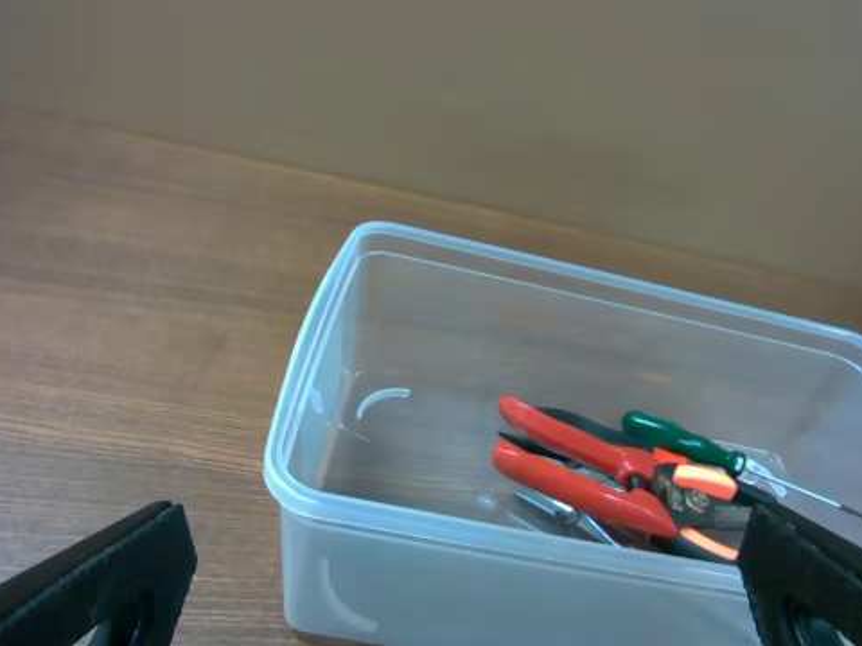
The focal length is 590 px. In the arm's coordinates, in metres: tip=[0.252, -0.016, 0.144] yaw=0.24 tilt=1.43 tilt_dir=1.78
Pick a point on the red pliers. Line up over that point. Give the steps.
Red pliers: pixel (586, 481)
Going straight down, the gripper lands: below the image
Gap right in the image: about 0.093 m
Gap up in the image: about 0.140 m
Image right, in the arm's axes = (cos(yaw), sin(yaw)) = (cos(0.24), sin(0.24)) = (0.971, 0.238)
Image up, in the arm's axes = (-sin(yaw), cos(yaw)) = (-0.238, 0.971)
Move = gap right * image right + gap up * image up = 0.093 * (0.971, 0.238) + 0.140 * (-0.238, 0.971) = (0.057, 0.158) m
Goal = tip + move = (0.252, -0.016) + (0.057, 0.158) = (0.309, 0.142) m
Distance to move = sqrt(0.057^2 + 0.158^2) = 0.168 m
Lined up to begin with (within 0.02 m)? 0.168 >= 0.02, so no
